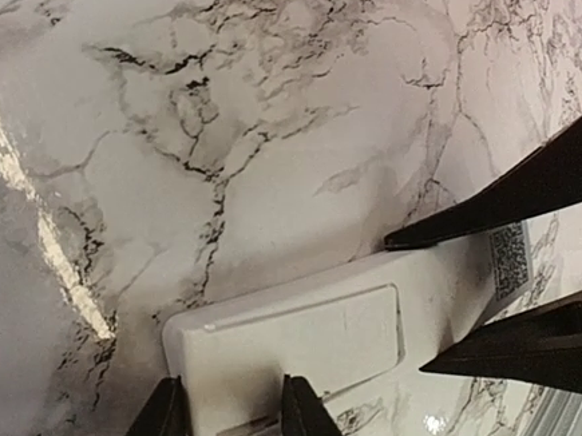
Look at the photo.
I need to move sideways to line up with the QR code, and the move is 10.4 cm right.
